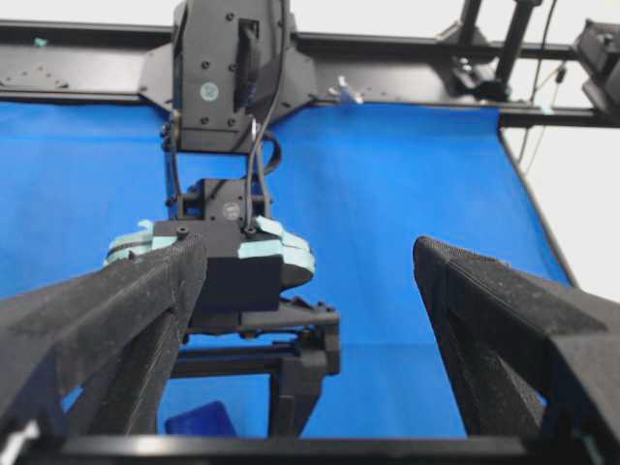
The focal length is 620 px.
1. Need depth of the surface at 367,425 from the camera. Round it. Tell me briefly.
Close to 17 in.
2. Calculate the distance from the surface at 86,378 to the surface at 118,422. Round it. Answer in a sentence.
It's about 1 in.
3. 10 in: is the surface at 432,185 farther than that from the camera?
yes
4. Estimate, in the real 3D scene, the distance from the surface at 367,425 to the surface at 464,446. Round it. Answer in a sentence.
I'd say 15 in.
